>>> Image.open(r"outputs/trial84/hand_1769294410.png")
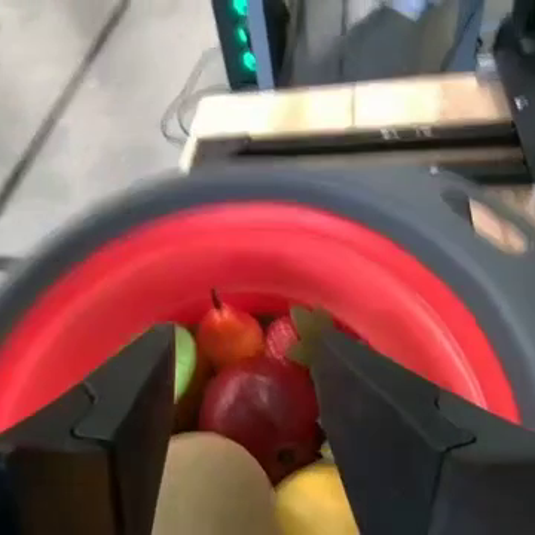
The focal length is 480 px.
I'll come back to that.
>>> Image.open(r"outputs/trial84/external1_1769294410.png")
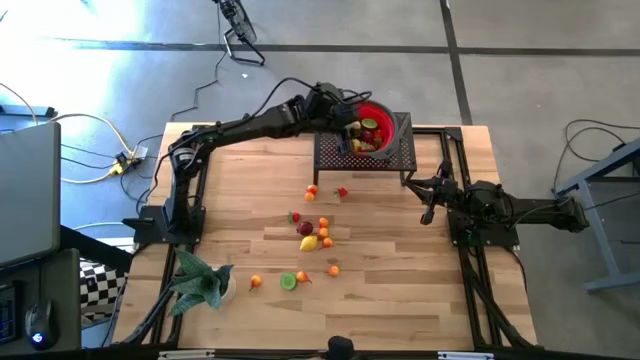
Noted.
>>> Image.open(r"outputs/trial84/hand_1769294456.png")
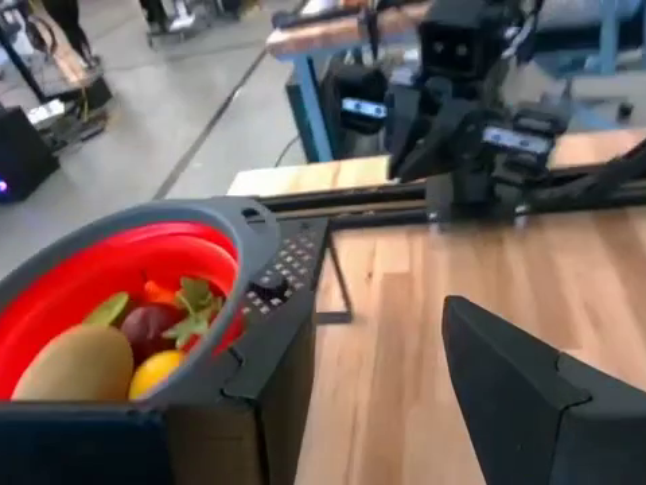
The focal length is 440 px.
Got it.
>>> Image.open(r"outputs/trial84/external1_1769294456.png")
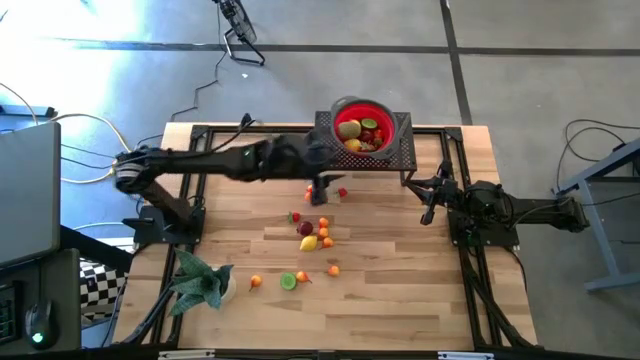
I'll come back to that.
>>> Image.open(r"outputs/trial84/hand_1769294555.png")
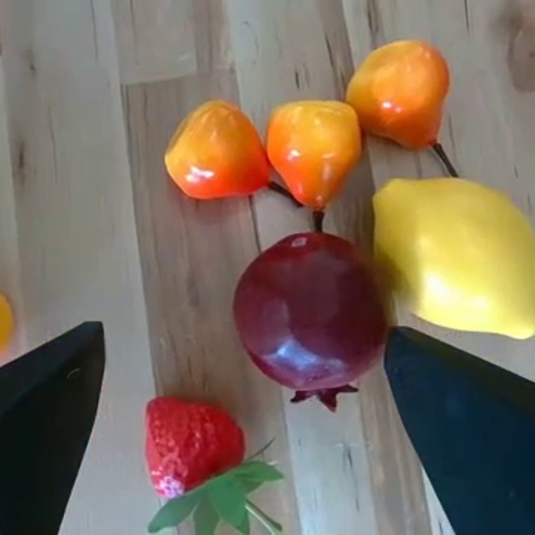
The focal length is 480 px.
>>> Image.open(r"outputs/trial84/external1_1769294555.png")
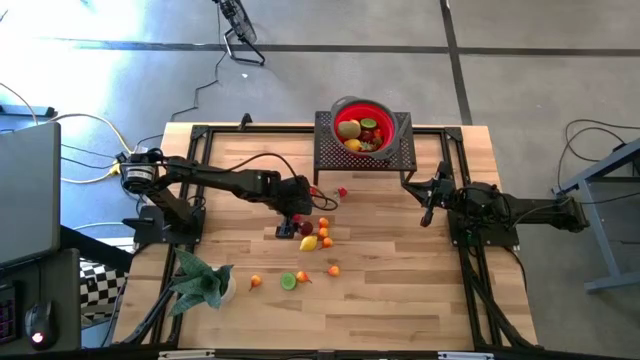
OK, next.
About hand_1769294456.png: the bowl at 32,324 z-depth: 312 mm
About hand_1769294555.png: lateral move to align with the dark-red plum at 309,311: 18 mm to the right
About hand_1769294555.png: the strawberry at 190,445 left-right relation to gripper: Left
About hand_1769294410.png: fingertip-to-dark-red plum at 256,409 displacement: 7 mm to the right, then 46 mm down, then 43 mm forward
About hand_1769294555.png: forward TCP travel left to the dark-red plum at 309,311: 22 mm
